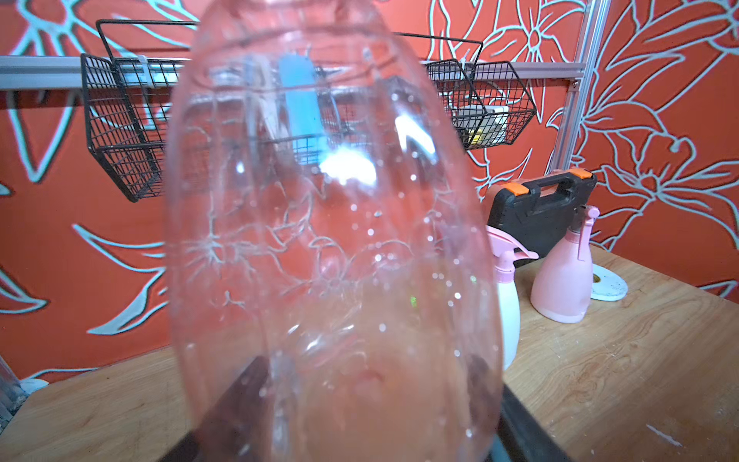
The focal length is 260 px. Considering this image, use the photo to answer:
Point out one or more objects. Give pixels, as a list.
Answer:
- bottle (331, 240)

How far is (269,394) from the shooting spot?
7.5 cm

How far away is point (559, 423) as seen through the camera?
306 mm

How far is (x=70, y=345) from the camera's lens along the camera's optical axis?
373mm

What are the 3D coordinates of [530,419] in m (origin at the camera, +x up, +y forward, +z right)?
(-0.047, 0.066, 0.040)

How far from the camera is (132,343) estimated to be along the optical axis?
1.338 feet

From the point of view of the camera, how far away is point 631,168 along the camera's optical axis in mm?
625

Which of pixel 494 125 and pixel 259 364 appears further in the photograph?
pixel 494 125

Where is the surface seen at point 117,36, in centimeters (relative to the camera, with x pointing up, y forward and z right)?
(20.3, 29.9, -29.9)

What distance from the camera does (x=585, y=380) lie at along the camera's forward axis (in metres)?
0.349

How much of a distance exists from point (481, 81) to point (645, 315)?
0.497 m

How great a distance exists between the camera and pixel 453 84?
50.2 cm

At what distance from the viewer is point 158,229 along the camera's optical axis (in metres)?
0.381

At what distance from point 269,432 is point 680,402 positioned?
1.642 ft

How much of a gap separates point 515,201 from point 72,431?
70.5 centimetres

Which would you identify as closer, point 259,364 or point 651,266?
point 259,364

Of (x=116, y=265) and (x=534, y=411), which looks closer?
(x=534, y=411)

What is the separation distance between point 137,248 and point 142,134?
0.160 metres
